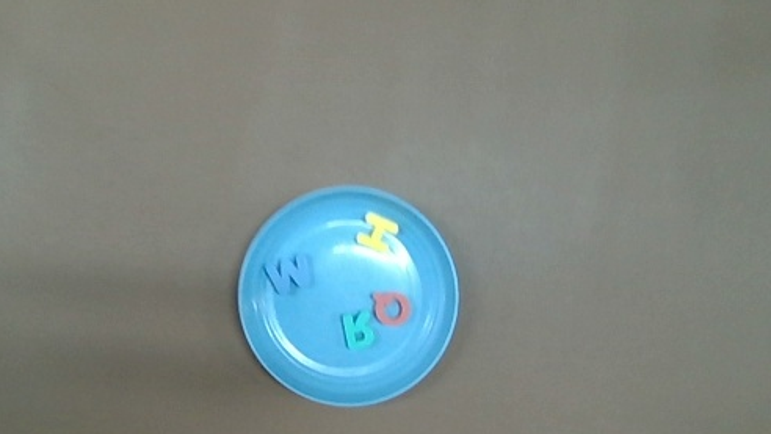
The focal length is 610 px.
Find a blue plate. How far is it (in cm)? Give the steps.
Pixel: (348, 282)
Opposite edges: (238, 296), (458, 296)
Size in the image = 458 − 238 = 220 px
Actual size ≈ 19.7 cm
Depth = focal length × actual size ÷ size in the image = 610 × 19.7 ÷ 220 = 54.6 cm
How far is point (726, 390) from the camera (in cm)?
56.6
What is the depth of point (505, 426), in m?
0.57
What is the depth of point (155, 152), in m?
0.56
